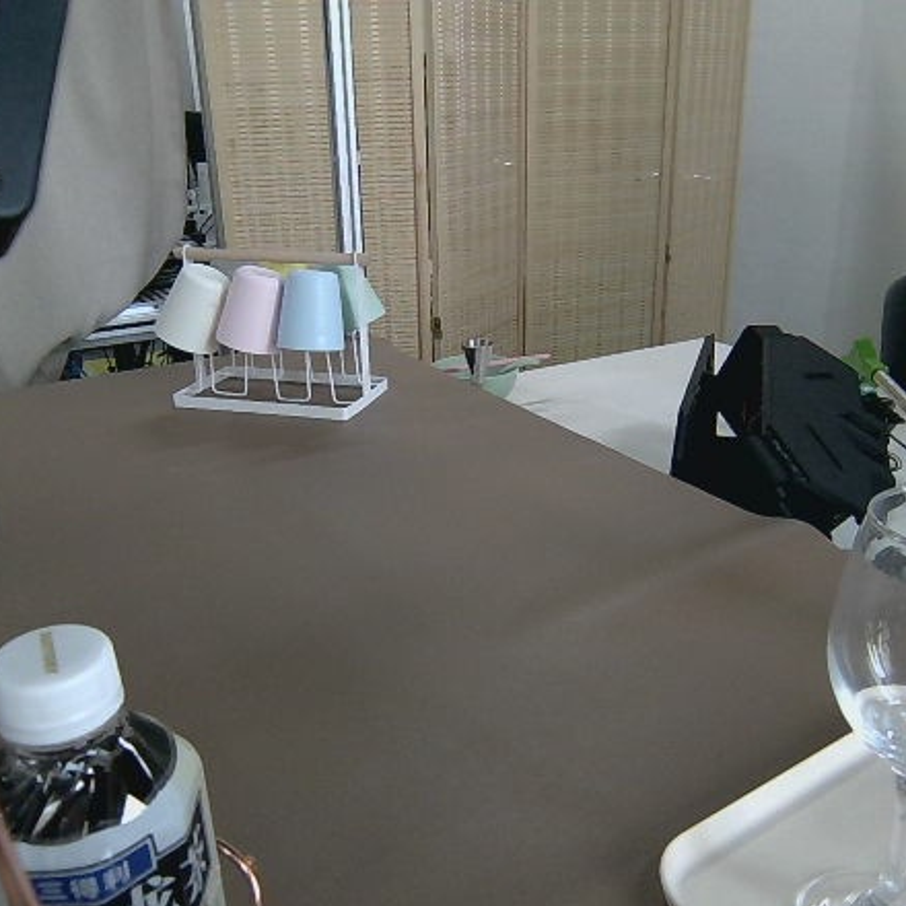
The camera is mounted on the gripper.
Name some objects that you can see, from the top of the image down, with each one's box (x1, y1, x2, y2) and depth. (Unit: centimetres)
- beige folding screen: [198, 0, 750, 358], 219.3 cm
- white cup rack: [173, 247, 389, 420], 119.5 cm
- pastel cup: [154, 264, 229, 354], 106.8 cm
- pastel cup: [216, 266, 284, 354], 104.7 cm
- pastel cup: [336, 266, 385, 336], 111.3 cm
- pastel cup: [278, 270, 346, 352], 104.1 cm
- black plastic device: [671, 325, 896, 535], 89.0 cm
- small green bowl: [432, 356, 521, 397], 141.3 cm

